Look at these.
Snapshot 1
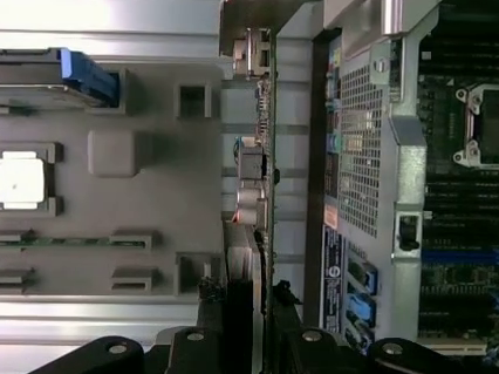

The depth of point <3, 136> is 39 cm.
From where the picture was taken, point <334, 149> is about 38 cm away.
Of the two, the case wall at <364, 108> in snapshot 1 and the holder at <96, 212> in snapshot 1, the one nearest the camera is the case wall.
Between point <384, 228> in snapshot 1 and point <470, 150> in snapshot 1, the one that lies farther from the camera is point <470, 150> in snapshot 1.
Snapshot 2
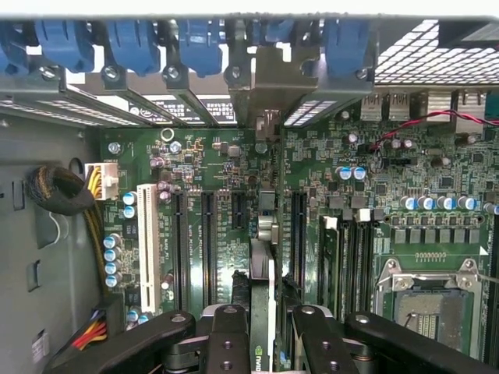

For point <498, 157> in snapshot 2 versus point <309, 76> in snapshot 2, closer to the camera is point <309, 76> in snapshot 2.
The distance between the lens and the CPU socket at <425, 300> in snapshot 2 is 22 cm.
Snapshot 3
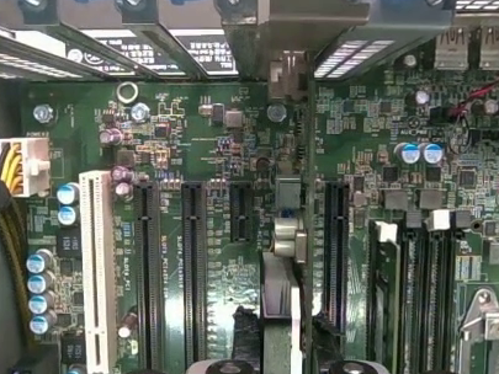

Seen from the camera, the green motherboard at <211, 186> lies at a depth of 21 cm.
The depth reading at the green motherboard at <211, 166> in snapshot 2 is 21 cm.
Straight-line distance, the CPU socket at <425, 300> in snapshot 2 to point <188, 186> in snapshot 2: 19 cm.
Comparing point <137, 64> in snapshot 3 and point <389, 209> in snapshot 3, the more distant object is point <389, 209> in snapshot 3.
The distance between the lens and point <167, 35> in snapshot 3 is 11 cm.
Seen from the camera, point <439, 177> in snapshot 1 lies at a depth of 42 cm.
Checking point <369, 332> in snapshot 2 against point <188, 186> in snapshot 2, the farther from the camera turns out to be point <188, 186> in snapshot 2.
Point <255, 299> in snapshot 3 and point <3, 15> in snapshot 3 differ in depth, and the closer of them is point <3, 15> in snapshot 3.
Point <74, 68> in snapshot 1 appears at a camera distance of 25 cm.
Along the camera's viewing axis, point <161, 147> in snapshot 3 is 21 cm out.
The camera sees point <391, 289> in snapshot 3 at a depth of 21 cm.
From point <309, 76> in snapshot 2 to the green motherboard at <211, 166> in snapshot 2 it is 12 cm.
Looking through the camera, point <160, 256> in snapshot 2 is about 21 cm away.
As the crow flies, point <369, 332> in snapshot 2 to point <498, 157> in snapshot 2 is 19 cm.
